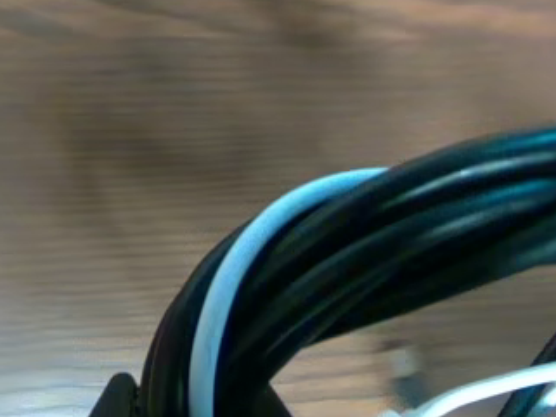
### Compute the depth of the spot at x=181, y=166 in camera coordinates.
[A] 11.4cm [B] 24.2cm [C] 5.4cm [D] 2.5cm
B

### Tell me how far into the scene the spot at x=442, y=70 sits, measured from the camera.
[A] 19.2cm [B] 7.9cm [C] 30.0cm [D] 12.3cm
C

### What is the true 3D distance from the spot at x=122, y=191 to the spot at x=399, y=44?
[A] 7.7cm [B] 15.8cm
B

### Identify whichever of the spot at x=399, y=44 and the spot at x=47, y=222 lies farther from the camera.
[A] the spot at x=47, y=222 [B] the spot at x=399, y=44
B

